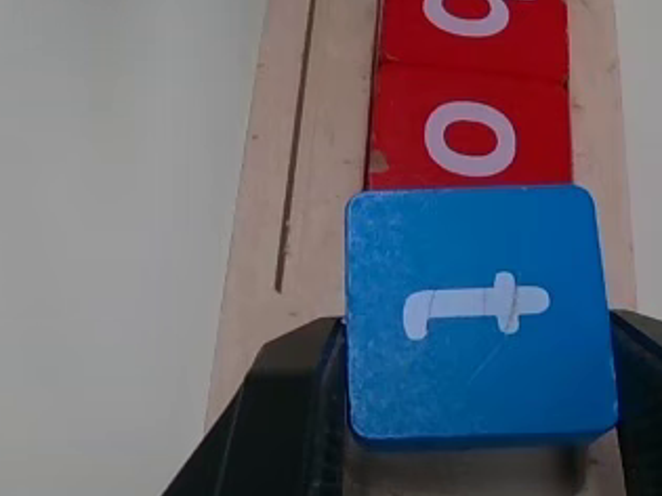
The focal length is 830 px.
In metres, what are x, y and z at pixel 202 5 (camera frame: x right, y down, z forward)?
(-0.023, -0.043, 0.150)

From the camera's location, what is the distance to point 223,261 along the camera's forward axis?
0.129 m

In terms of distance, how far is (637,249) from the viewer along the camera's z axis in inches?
5.21

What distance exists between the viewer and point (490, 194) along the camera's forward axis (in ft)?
0.327

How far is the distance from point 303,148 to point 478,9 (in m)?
0.038

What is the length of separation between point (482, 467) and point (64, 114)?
8.8cm

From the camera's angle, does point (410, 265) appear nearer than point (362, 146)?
Yes

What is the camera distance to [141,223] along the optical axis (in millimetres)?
132

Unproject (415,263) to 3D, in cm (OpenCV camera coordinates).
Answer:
(1.0, 0.2, 9.7)

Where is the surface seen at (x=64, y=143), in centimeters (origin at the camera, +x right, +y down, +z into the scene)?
(-4.3, -1.7, 13.8)

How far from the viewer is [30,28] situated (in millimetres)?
148

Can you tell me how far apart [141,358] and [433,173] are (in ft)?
0.168

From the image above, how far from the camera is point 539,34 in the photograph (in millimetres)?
137

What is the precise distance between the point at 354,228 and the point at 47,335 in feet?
0.174

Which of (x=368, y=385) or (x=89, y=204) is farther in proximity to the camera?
(x=89, y=204)

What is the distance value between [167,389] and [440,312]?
0.047 m

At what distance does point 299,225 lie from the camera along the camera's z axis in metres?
0.128

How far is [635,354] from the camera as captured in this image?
0.087 meters

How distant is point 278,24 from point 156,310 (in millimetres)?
54

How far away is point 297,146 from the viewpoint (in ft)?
0.441

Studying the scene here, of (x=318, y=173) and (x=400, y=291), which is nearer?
(x=400, y=291)
